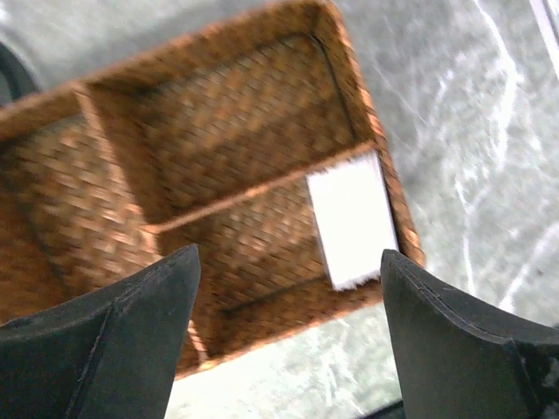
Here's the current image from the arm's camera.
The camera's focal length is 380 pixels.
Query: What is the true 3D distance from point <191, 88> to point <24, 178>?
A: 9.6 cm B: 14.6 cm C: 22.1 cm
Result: B: 14.6 cm
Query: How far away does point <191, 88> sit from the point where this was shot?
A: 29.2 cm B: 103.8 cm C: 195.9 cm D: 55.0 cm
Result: A: 29.2 cm
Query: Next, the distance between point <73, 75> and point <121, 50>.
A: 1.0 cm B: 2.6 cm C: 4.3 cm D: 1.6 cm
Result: C: 4.3 cm
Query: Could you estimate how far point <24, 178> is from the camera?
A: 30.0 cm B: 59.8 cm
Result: A: 30.0 cm
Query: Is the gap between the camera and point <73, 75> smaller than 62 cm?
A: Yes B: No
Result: A: Yes
